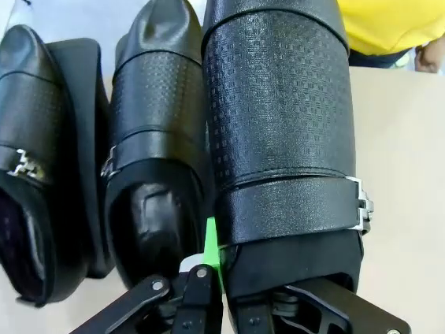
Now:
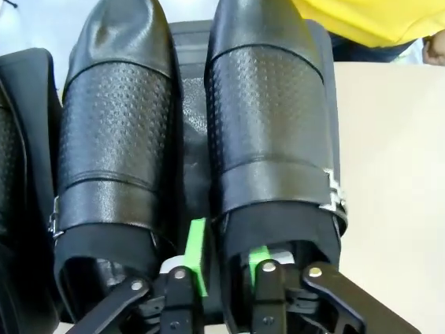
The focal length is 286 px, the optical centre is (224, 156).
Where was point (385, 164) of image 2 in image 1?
[373, 154]
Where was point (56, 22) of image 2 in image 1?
[69, 20]
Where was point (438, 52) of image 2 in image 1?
[429, 61]
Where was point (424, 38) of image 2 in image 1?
[416, 48]
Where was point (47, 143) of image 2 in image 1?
[93, 116]
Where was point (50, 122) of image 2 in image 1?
[96, 99]
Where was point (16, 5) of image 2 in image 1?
[29, 2]
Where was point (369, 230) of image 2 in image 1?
hidden
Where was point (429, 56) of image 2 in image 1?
[421, 64]
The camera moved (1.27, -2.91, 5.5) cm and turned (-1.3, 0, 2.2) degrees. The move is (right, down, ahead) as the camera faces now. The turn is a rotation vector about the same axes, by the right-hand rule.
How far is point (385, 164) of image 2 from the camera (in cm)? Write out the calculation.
In image 1: (373, 154)
Lens distortion: too large to triangulate
Estimated depth: about 31.8 cm
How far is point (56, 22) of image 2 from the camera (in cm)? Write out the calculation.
In image 1: (69, 20)
Lens distortion: too large to triangulate
Estimated depth: about 128.7 cm
